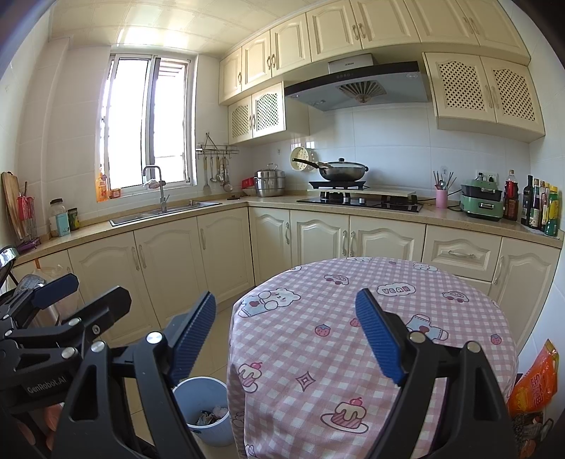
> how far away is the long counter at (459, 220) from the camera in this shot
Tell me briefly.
The depth of the long counter at (459, 220) is 0.74 m.
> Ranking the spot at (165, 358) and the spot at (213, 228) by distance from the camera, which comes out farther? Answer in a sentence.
From the camera's viewpoint, the farther of the spot at (165, 358) and the spot at (213, 228) is the spot at (213, 228).
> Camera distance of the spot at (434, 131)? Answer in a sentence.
The range from the camera to the spot at (434, 131) is 1.10 m.
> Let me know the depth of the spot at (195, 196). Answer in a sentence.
The spot at (195, 196) has a depth from the camera of 1.86 m.
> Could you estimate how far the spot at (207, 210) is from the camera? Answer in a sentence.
The spot at (207, 210) has a depth from the camera of 1.35 m.
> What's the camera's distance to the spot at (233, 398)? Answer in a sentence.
From where the picture was taken, the spot at (233, 398) is about 0.31 m away.
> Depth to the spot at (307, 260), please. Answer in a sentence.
From the lens, the spot at (307, 260) is about 1.37 m away.
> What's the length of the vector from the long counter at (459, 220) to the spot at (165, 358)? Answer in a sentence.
The distance separating the long counter at (459, 220) and the spot at (165, 358) is roughly 1.07 m.
